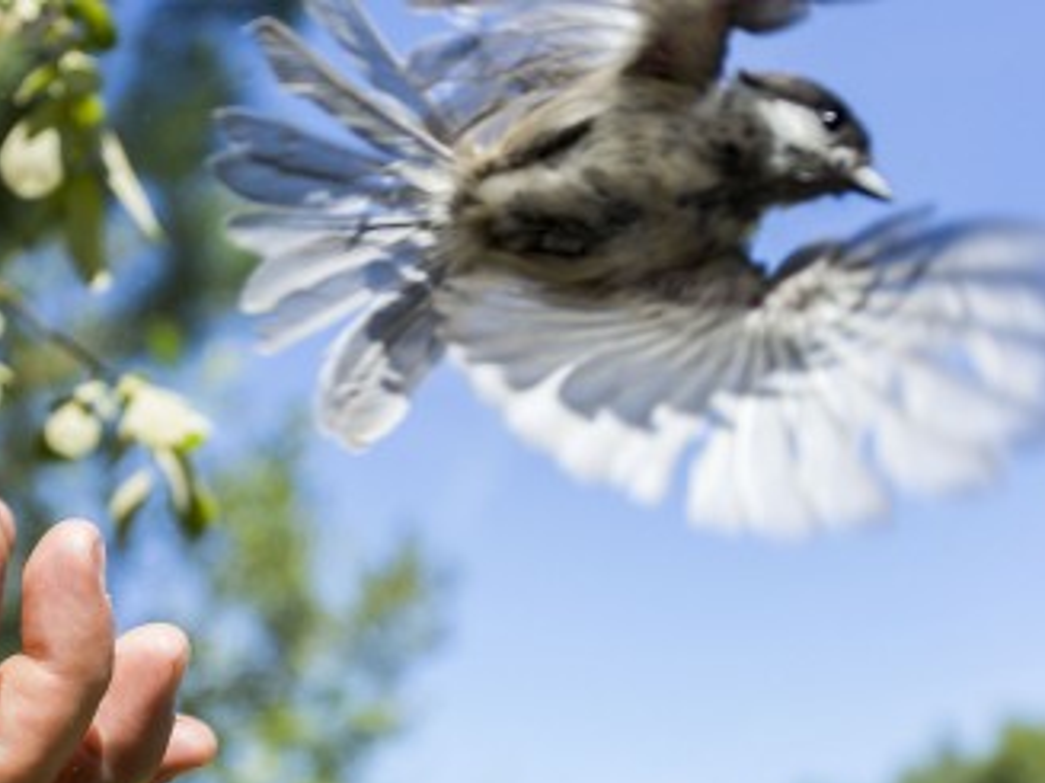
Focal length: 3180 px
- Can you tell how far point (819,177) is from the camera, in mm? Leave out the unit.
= 680
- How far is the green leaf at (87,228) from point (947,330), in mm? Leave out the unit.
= 201
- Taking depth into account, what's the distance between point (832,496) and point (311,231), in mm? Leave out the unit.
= 139
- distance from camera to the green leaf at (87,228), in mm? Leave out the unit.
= 726
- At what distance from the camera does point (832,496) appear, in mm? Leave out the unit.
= 652
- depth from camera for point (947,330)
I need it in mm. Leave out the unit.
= 640
